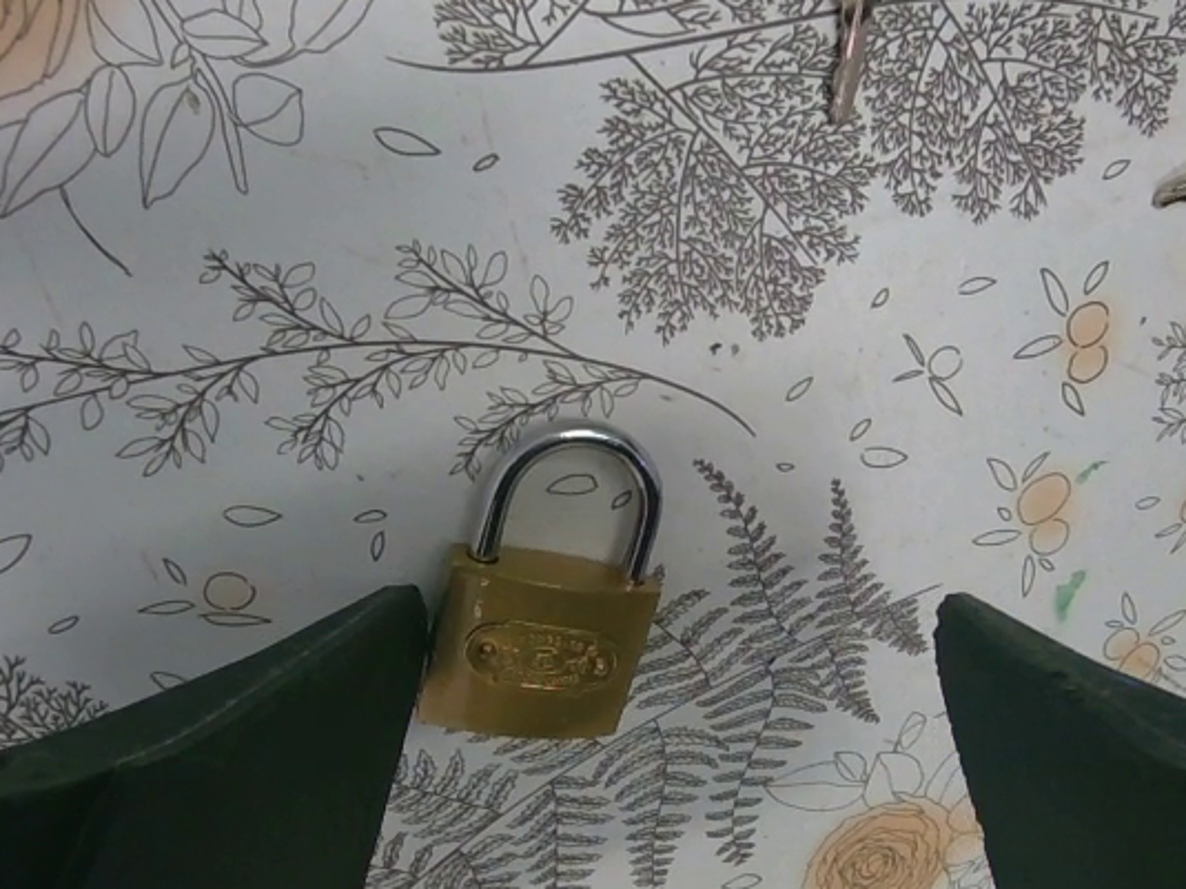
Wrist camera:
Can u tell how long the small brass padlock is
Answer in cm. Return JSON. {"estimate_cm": 5.5}
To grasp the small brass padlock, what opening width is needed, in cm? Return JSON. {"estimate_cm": 3.6}
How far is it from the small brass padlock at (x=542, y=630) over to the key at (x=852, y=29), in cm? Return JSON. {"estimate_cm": 10.7}
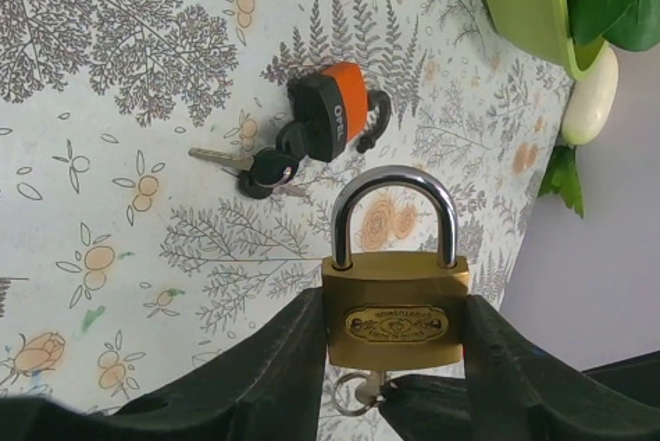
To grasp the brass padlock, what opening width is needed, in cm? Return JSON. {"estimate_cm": 3.6}
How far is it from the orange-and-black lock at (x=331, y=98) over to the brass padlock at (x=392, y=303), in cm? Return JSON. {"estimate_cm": 18.0}
